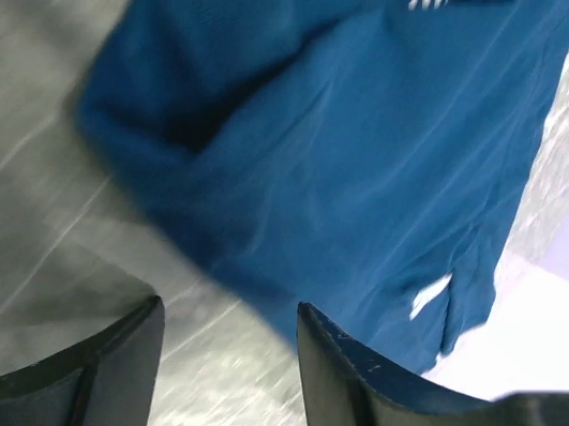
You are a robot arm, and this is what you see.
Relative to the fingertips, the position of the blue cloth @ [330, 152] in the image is higher.
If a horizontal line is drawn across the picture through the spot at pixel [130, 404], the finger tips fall above it.
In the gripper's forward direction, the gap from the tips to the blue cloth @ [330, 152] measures 4.5 cm.
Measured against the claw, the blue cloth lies right.
